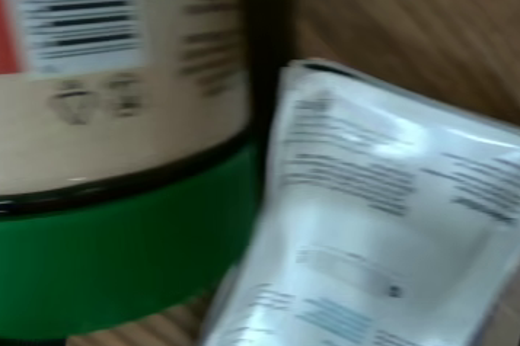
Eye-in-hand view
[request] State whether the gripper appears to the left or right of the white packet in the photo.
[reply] left
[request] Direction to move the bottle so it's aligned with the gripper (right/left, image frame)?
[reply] right
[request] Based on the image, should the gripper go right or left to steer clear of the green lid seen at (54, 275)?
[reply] right
